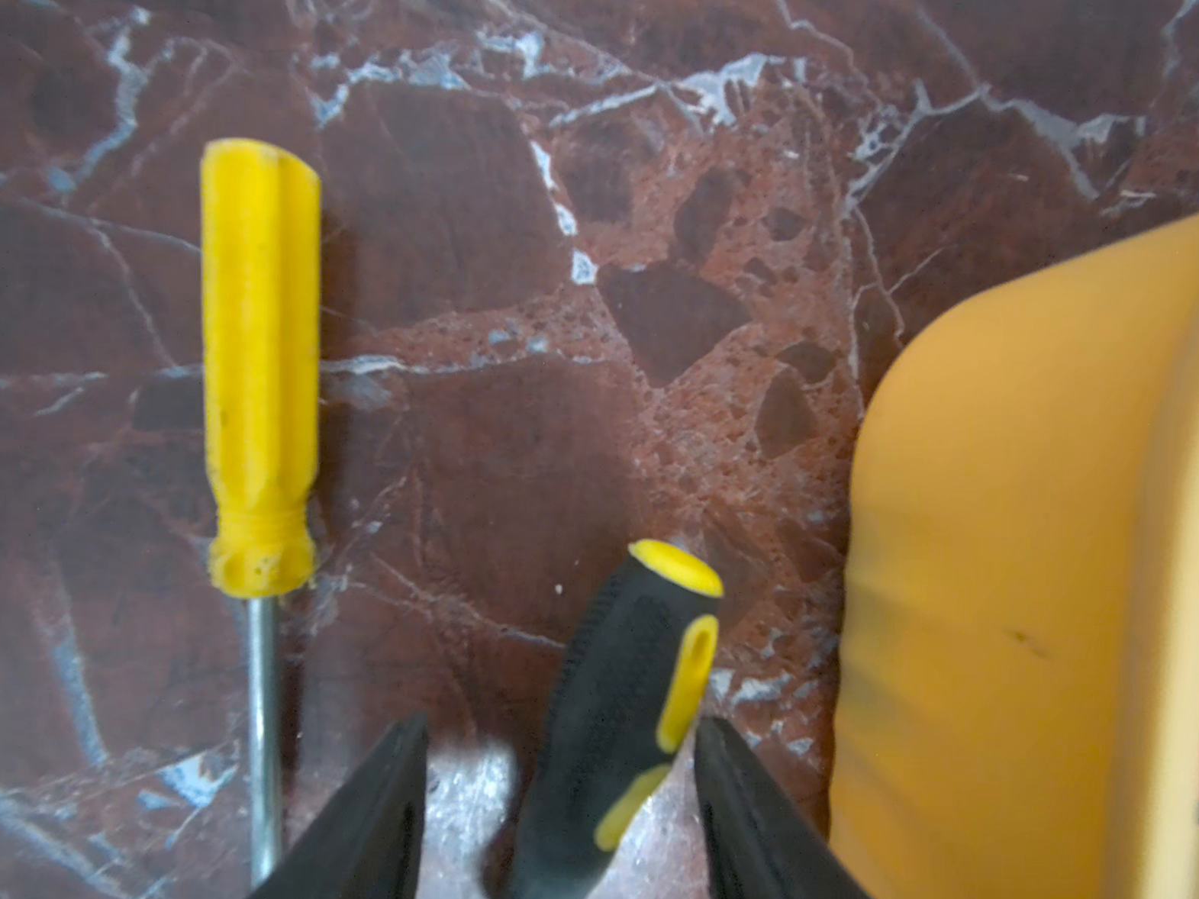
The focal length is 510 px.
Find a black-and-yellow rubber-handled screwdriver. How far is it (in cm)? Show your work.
Pixel: (640, 653)
Endpoints: (547, 720), (672, 760)
Size in the image = √((672 − 547)² + (760 − 720)²) = 131 px
Physical size ≈ 2.2 cm
Distance from the camera = focal length × physical size ÷ size in the image = 510 × 2.2 ÷ 131 = 8.6 cm
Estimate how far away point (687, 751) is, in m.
0.11
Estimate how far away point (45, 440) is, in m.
0.09
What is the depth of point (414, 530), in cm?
10.2
